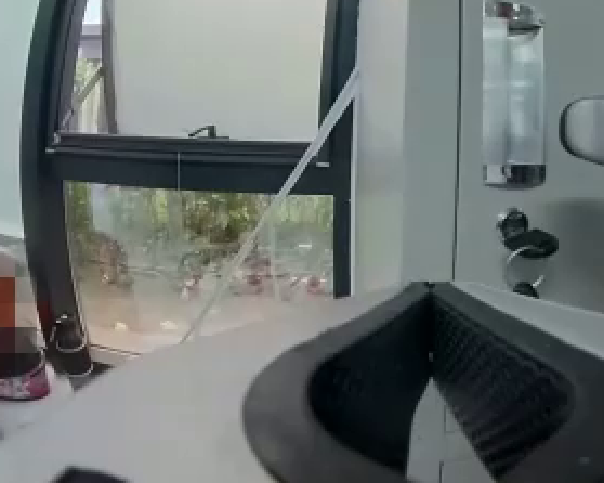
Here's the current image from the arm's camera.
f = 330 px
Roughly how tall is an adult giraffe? An adult giraffe is usually about 4.5 to 5.5 metres tall.
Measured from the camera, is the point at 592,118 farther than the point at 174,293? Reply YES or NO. NO
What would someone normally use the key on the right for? It is normally used to lock or unlock something.
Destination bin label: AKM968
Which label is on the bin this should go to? AKM968
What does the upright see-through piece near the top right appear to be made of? It looks like clear plastic or glass with shiny metal-looking ends.
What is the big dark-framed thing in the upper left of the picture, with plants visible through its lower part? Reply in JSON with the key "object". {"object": "window"}
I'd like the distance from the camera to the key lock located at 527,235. 14.6 cm
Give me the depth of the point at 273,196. 89.7 cm
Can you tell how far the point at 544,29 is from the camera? 12.2 cm
